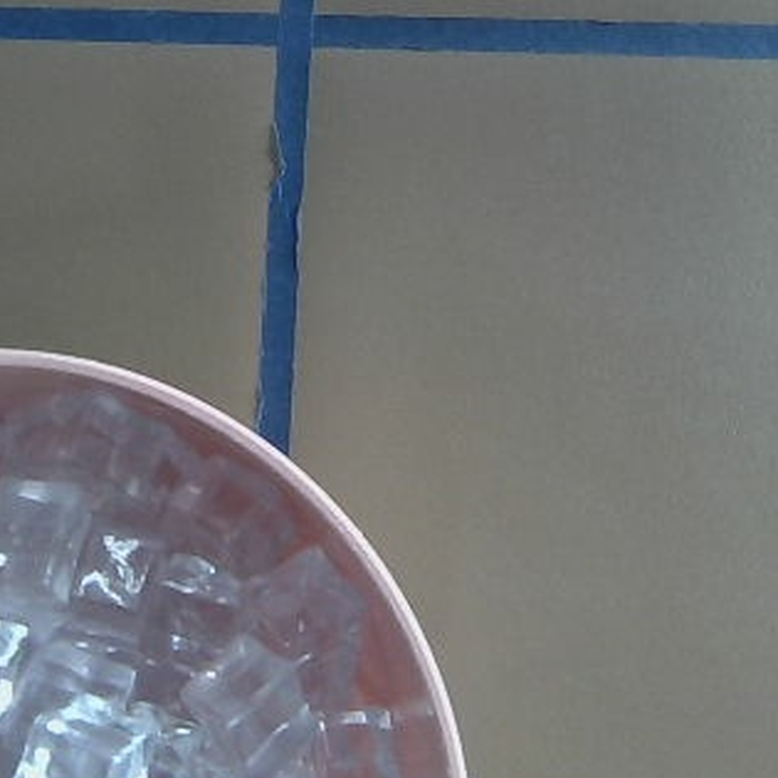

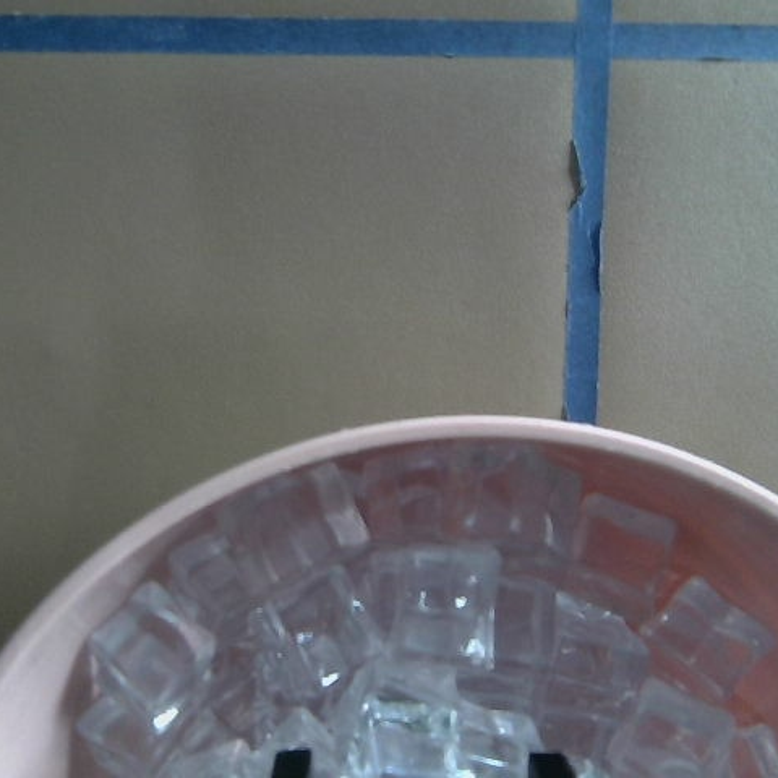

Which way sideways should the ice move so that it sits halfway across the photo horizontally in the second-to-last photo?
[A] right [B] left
A
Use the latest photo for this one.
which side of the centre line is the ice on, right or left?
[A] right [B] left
A
